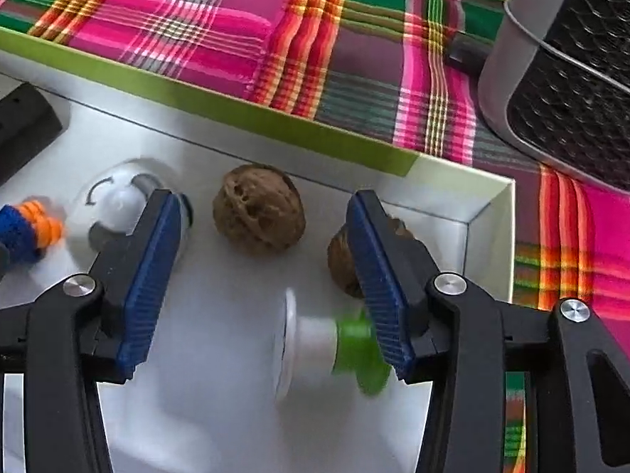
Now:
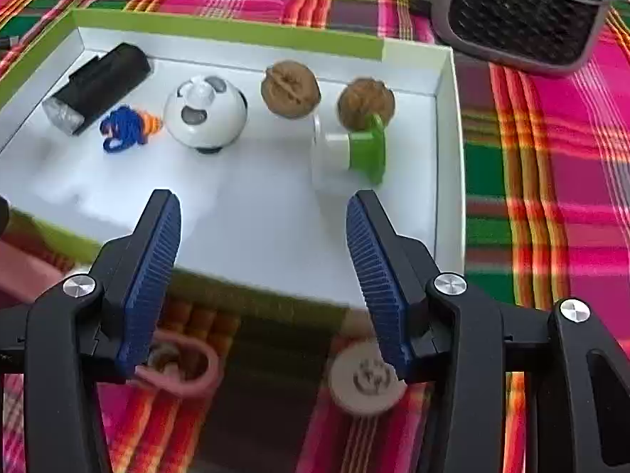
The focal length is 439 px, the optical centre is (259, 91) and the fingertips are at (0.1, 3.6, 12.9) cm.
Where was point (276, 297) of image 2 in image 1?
out of view
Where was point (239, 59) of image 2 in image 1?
[192, 131]
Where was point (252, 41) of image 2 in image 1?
[213, 116]
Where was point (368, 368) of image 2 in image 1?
out of view
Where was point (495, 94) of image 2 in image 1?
[542, 222]
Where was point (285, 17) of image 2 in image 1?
[270, 51]
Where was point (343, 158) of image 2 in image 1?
[324, 361]
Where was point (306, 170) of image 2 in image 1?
[267, 352]
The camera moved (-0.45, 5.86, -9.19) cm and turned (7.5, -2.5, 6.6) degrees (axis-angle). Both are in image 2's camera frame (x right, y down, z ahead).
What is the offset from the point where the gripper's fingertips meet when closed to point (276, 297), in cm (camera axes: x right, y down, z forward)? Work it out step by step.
Same point in image 1: out of view, so can't triangulate
Depth by eye ≈ 12.9 cm
Right of the camera ≈ 0.5 cm
Down from the camera ≈ 6.6 cm
From the fingertips = (right, down, depth) - fingertips = (0.5, 6.6, 12.9) - (0.1, 3.6, 12.9) = (0.4, 3.0, 0.0) cm
Between the fingers? no
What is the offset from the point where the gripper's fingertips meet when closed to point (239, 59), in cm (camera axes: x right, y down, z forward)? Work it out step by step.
Same point in image 1: (192, 131)
Lens distortion: small
With the camera's turn undone = (192, 131) rotated by (-7.5, 2.5, -6.6) degrees = (219, 196)
Shift in y = 196 - 59 = 137 px
Pixels from centre = 196 - 91 = 105 px
Depth = (focal length * move down - pixels from centre * move ahead) / shift = (439 * 5.86 - 105 * (-9.19)) / 137 = (2572.54 - (-964.95)) / 137 = 3537.49 / 137 = 25.8 cm
Right of the camera = (x - centre x) * depth / focal length = (239 - 259) * 25.8 / 439 = -1.2 cm
Down from the camera = (y - centre y) * depth / focal length = (59 - 91) * 25.8 / 439 = -1.9 cm
From the fingertips = (right, down, depth) - fingertips = (-1.2, -1.9, 25.8) - (0.1, 3.6, 12.9) = (-1.3, -5.5, 12.9) cm
Between the fingers? no
